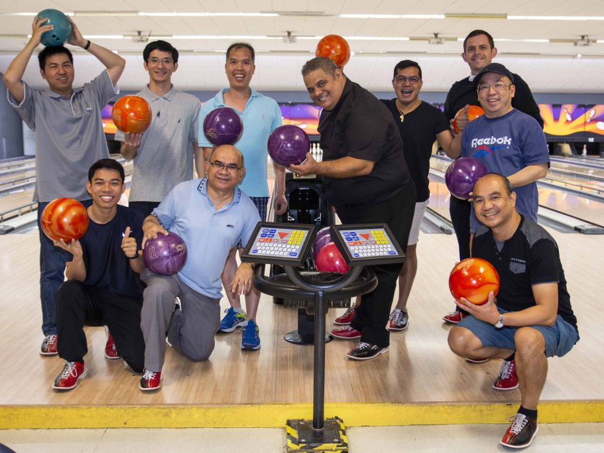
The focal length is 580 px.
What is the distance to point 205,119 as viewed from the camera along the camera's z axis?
2.56 m

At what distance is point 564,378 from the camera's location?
2347mm

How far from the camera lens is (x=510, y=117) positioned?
239 centimetres

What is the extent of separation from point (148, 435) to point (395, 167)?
1.40 meters

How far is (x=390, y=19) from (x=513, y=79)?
650 centimetres

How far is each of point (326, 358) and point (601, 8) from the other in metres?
7.25

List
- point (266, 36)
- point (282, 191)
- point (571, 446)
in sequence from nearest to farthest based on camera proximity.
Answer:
point (571, 446) < point (282, 191) < point (266, 36)

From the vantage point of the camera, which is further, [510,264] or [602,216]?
[602,216]

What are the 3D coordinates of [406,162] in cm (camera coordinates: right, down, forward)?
(49, -30, 272)

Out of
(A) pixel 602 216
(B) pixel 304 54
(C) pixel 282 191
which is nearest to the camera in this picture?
(C) pixel 282 191

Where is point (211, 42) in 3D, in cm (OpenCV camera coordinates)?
(-163, -333, 1046)

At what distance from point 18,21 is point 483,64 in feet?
27.4

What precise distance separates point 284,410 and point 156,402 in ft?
1.53

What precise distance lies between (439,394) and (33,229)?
15.4 feet

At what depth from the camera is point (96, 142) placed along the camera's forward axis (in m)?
2.58

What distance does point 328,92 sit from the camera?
2.25 metres

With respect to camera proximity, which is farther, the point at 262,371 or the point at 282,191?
the point at 282,191

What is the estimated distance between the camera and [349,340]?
2.76 m

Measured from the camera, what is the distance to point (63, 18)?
100 inches

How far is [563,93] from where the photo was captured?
14.5 metres

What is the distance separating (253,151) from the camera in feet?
9.01

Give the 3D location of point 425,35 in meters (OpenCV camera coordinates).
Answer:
(2.06, -3.17, 9.61)
